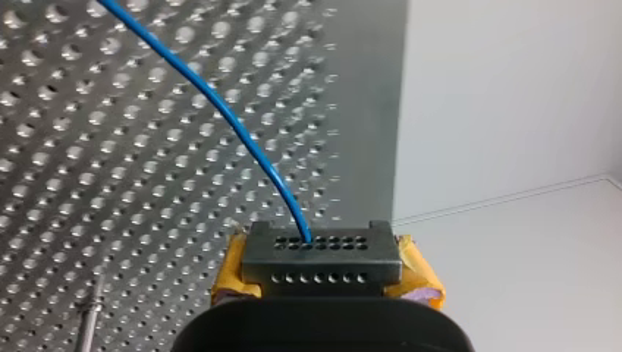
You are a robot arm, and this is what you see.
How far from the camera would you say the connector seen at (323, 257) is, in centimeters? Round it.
11
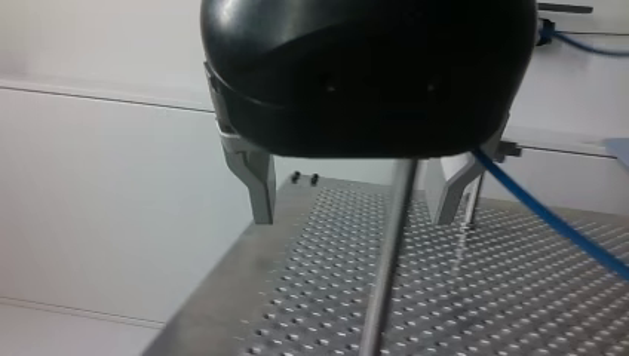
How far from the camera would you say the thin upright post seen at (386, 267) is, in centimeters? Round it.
24
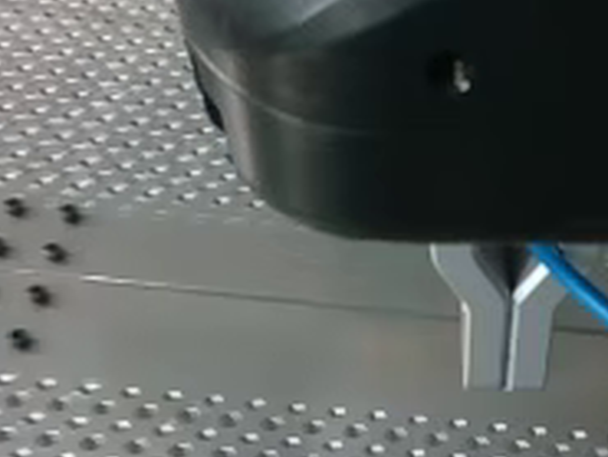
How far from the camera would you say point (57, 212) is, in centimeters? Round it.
58
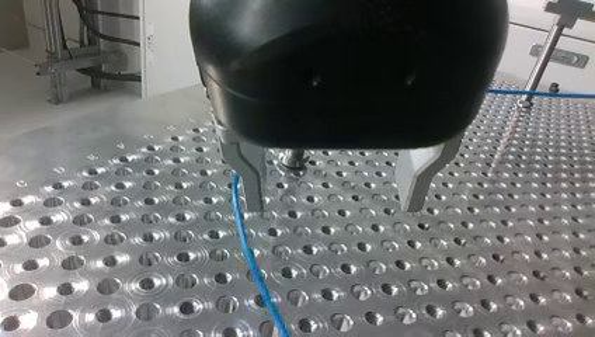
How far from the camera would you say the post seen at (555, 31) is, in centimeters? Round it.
43
